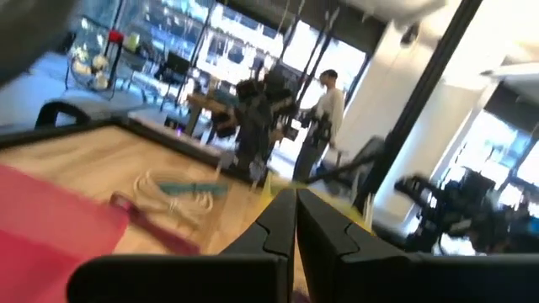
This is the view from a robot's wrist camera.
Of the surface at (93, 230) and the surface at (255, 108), the surface at (93, 230) is lower.
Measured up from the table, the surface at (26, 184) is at 2.3 in.
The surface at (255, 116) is 7.8 in above the table.
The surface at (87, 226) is 1.6 in above the table.
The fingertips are 9.0 in off the table.
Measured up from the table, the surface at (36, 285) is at 0.0 in.
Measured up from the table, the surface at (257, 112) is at 8.1 in.
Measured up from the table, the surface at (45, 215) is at 1.3 in.
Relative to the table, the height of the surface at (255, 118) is 7.6 in.
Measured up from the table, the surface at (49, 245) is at 0.0 in.
